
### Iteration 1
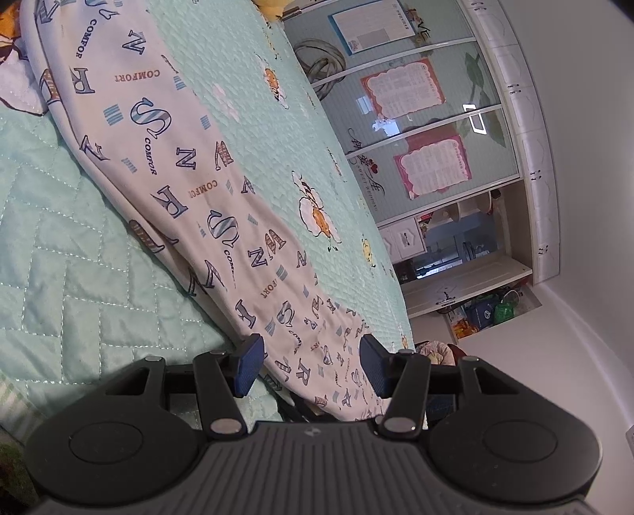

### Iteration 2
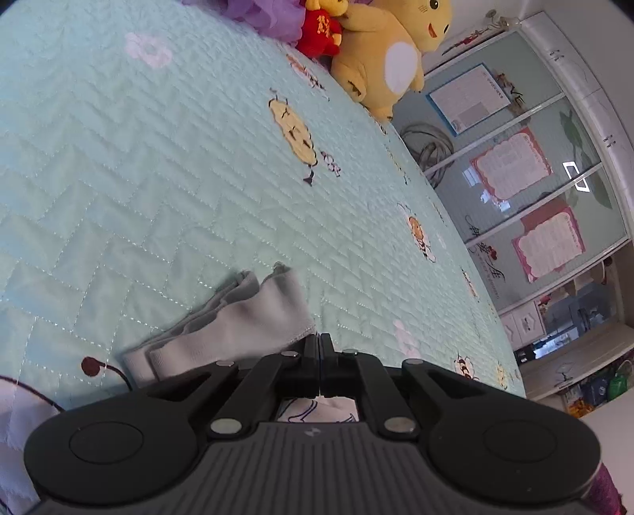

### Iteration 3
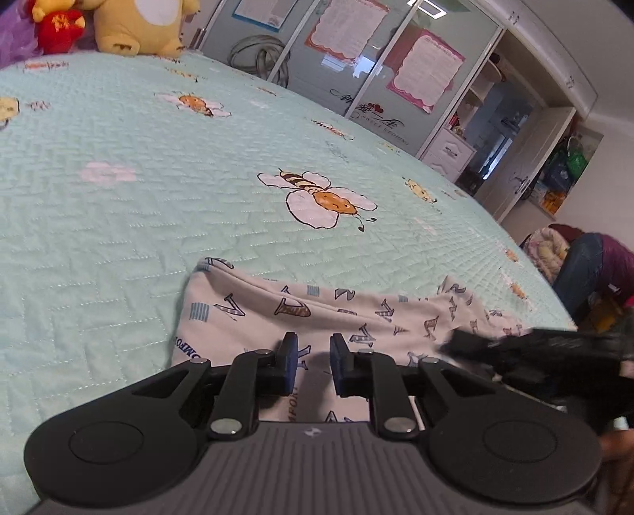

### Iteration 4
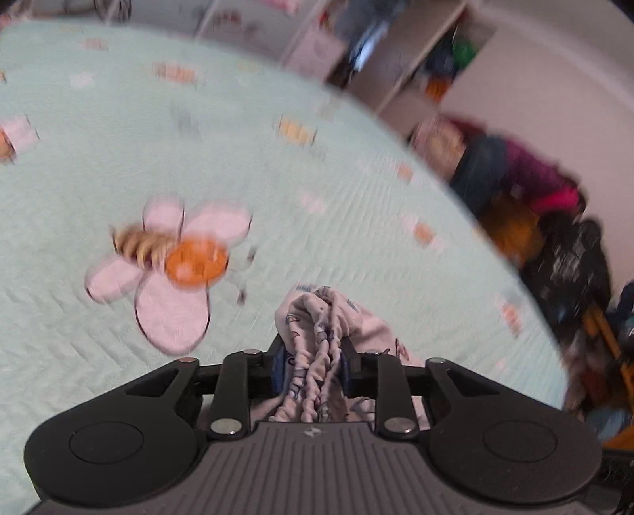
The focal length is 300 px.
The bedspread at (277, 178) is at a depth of 0.40 meters.
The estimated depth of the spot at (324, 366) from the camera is 0.12 meters.
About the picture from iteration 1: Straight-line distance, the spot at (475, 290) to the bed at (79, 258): 3.15 meters.
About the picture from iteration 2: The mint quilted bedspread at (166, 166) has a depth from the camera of 0.14 meters.
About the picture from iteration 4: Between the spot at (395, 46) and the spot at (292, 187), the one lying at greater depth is the spot at (395, 46).
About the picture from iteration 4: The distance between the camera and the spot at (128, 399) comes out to 0.06 meters.
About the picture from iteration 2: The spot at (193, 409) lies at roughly 0.06 meters from the camera.
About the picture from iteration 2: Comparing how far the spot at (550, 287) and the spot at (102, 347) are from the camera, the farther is the spot at (550, 287).
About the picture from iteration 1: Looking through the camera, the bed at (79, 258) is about 0.08 meters away.
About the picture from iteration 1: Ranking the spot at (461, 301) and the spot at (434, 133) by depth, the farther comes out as the spot at (461, 301).
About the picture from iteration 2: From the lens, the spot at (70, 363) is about 0.07 meters away.
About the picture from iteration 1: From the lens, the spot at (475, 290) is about 2.69 meters away.
